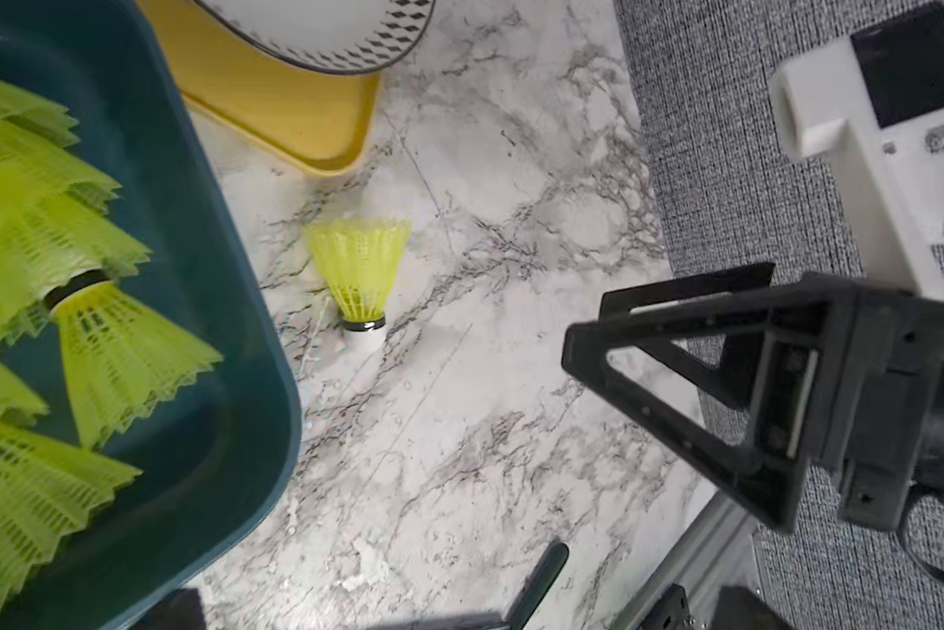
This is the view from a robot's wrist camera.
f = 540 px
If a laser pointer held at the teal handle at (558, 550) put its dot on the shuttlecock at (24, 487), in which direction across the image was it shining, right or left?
Left.
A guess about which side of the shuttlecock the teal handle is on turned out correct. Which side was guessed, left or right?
Right.
